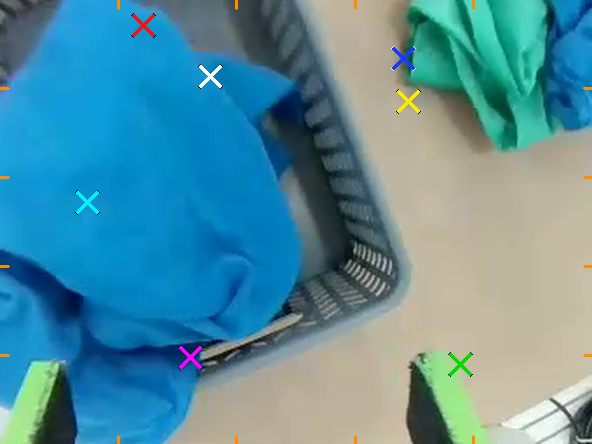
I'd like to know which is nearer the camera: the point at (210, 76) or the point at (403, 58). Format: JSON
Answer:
{"result": "point at (210, 76)"}
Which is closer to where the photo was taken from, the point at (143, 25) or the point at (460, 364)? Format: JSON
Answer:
{"result": "point at (143, 25)"}
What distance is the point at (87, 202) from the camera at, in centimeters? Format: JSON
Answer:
{"result_cm": 30.3}
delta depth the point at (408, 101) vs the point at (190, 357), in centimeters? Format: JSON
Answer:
{"result_cm": 10.7}
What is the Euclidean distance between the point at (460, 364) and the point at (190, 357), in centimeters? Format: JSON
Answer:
{"result_cm": 24.6}
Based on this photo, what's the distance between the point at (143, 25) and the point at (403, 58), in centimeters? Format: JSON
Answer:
{"result_cm": 22.9}
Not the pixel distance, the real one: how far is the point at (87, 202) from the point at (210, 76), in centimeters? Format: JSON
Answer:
{"result_cm": 12.9}
